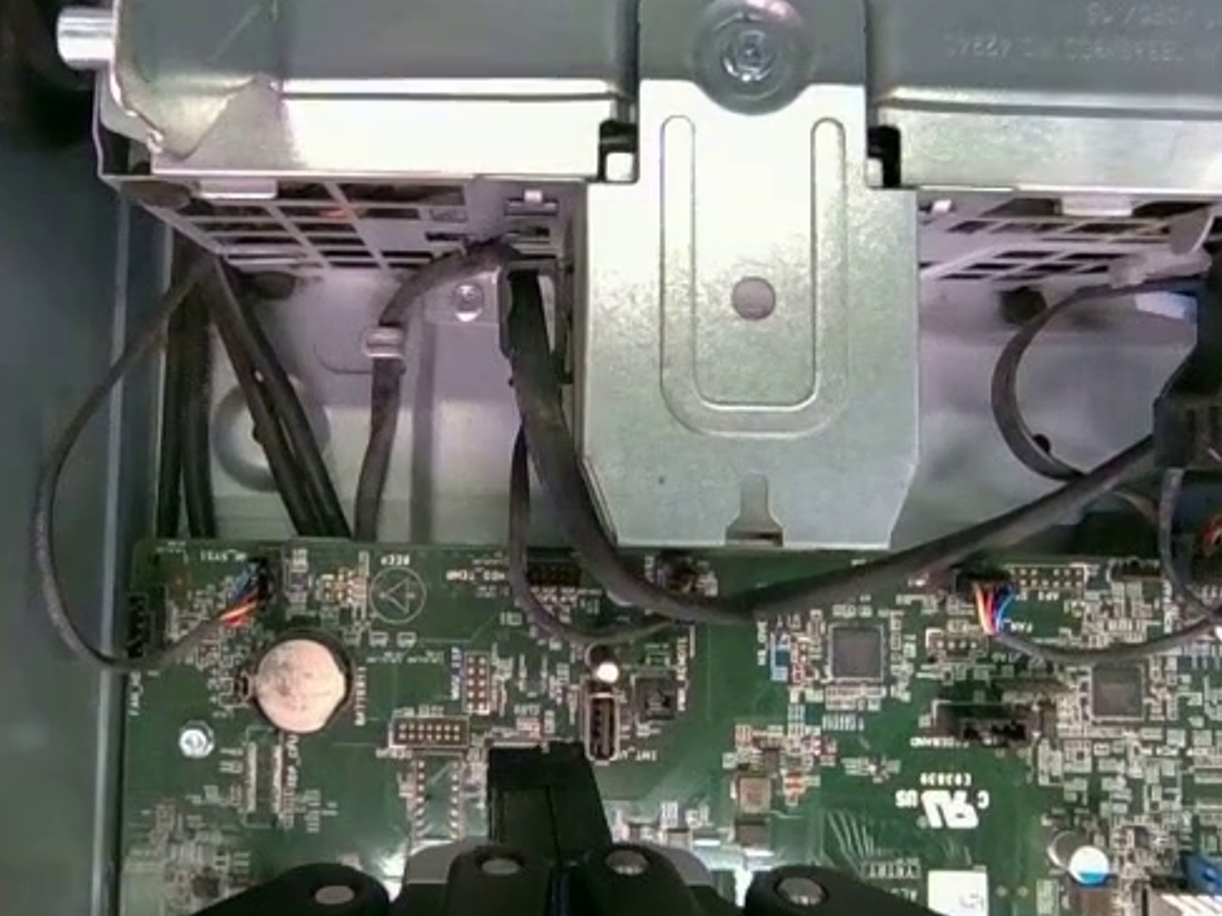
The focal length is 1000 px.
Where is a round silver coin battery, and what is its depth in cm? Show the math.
Position in the image: (299, 688)
Endpoints: (266, 718), (332, 652)
Size in pixels = √((332 − 266)² + (718 − 652)²) = 93 px
Actual size ≈ 2.0 cm
Depth = focal length × actual size / size in pixels = 1000 × 2.0 / 93 = 21.5 cm
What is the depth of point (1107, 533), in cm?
22.9
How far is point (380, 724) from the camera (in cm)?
22.0
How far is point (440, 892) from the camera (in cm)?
10.0
